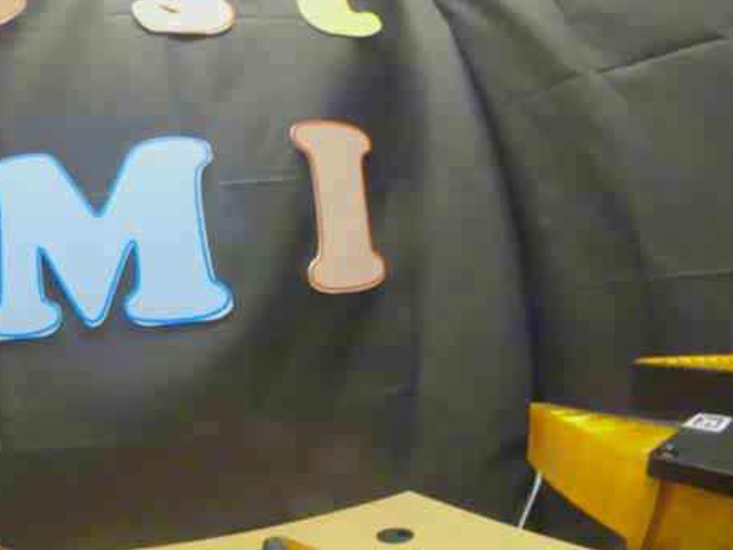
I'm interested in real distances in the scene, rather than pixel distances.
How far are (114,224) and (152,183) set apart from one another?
0.097 m

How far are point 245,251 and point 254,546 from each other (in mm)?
503

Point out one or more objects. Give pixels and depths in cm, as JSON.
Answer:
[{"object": "black cloth wall", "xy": [110, 418], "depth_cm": 64.2}]

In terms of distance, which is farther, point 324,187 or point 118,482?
point 324,187

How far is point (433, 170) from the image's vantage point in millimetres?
969

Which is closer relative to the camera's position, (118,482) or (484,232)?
(118,482)

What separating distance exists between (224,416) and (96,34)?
0.758 meters

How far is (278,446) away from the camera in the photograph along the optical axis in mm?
763

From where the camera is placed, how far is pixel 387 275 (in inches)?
34.77

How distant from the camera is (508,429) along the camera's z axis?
38.94 inches

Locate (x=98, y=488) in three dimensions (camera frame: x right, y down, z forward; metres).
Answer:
(-0.373, 0.364, 0.617)

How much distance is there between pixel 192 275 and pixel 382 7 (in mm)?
813

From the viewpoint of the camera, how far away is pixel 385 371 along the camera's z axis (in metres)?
0.861

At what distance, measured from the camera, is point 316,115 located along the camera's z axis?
2.868 ft

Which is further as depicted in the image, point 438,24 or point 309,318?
point 438,24

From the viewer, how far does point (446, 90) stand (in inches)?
40.29

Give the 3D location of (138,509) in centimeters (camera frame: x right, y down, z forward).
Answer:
(-31.9, 40.7, 64.3)

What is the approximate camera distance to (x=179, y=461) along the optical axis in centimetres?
68.4
